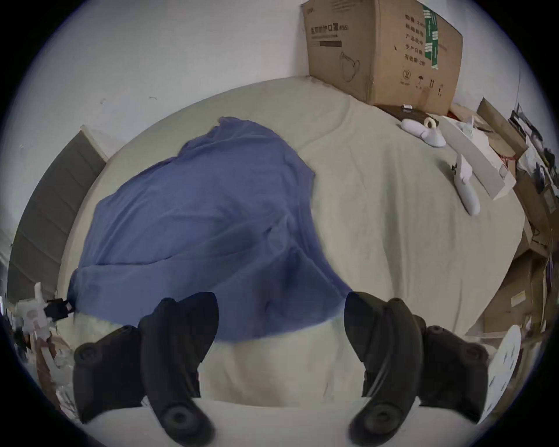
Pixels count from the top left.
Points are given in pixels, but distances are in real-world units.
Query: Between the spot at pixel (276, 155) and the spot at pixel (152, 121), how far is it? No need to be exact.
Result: My estimate is 102 centimeters.
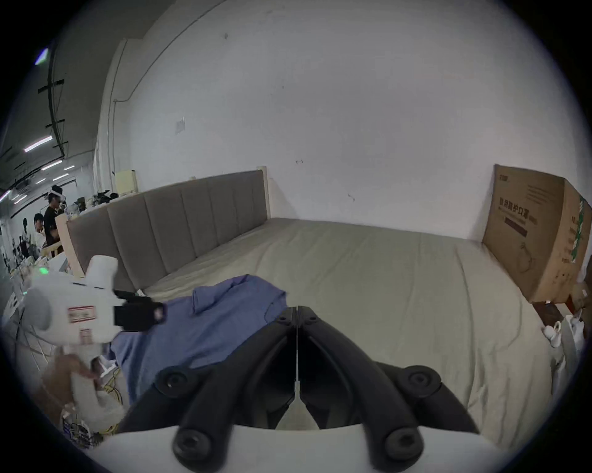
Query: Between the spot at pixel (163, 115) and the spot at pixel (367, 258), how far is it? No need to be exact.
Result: My estimate is 258 centimeters.
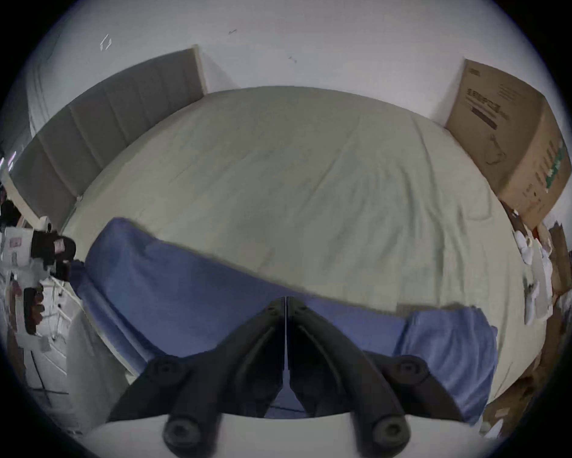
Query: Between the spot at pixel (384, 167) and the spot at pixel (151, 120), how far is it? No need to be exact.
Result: My estimate is 94 centimeters.
